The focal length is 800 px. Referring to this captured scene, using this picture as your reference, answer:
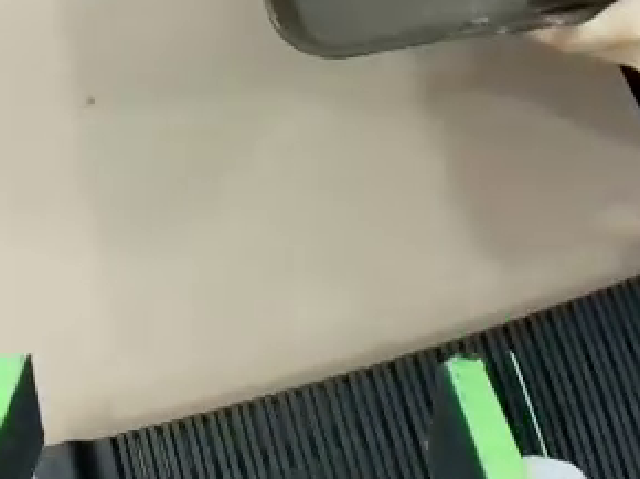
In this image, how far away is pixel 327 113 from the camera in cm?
59.3

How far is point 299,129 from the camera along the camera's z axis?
1.933 feet

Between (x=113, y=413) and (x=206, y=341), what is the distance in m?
0.08

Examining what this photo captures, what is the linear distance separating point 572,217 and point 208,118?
284 millimetres

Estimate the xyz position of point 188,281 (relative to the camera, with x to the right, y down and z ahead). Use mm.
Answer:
(-93, 30, 558)

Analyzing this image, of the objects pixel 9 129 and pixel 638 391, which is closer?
pixel 638 391

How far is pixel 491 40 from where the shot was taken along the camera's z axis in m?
0.61

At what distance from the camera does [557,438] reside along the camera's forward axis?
1.639 ft

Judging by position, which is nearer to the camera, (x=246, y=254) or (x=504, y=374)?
(x=504, y=374)

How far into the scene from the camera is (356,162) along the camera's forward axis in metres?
0.58

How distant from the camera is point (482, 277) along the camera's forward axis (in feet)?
1.81

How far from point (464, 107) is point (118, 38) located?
0.934 ft

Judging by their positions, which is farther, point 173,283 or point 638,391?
point 173,283

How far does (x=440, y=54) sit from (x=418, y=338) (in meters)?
0.22

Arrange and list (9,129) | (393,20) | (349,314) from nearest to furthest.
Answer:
(393,20), (349,314), (9,129)

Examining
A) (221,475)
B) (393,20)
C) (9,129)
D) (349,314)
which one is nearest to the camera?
(393,20)

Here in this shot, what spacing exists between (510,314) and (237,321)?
0.627ft

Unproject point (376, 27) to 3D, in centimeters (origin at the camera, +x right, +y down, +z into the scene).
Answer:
(3.1, -11.0, 40.6)

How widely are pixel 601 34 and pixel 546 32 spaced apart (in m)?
0.04

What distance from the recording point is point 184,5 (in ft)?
2.06

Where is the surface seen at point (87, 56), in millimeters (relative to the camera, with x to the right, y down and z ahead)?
(-190, -149, 615)

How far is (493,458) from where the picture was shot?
0.372ft

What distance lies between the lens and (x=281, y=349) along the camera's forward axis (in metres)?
0.54
